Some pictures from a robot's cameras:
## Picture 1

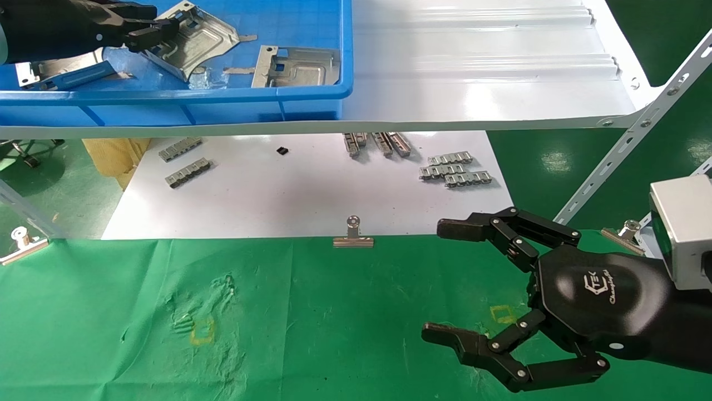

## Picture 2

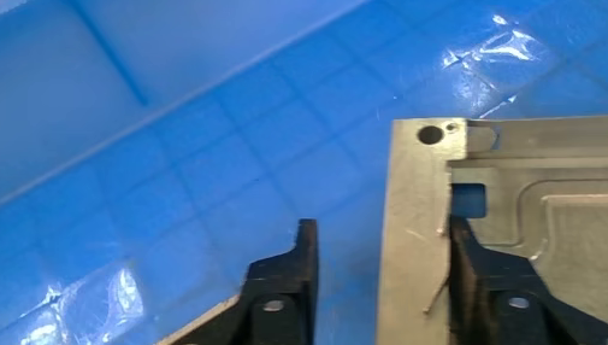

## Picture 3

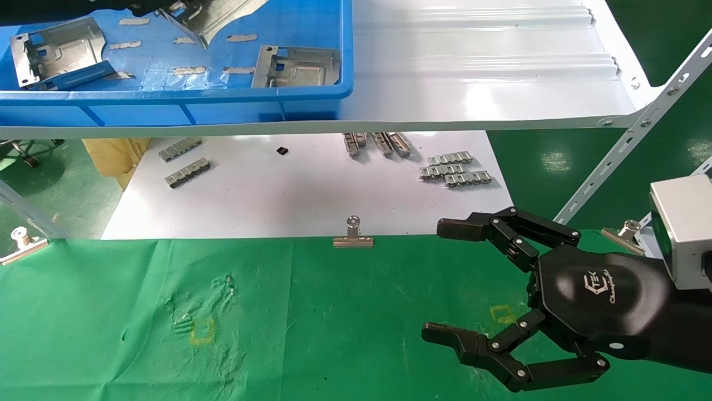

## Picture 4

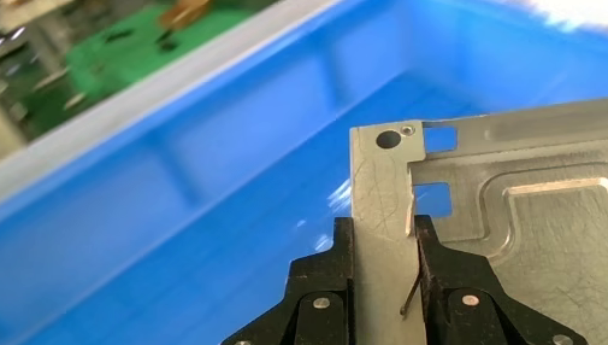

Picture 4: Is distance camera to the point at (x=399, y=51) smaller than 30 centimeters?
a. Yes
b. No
b

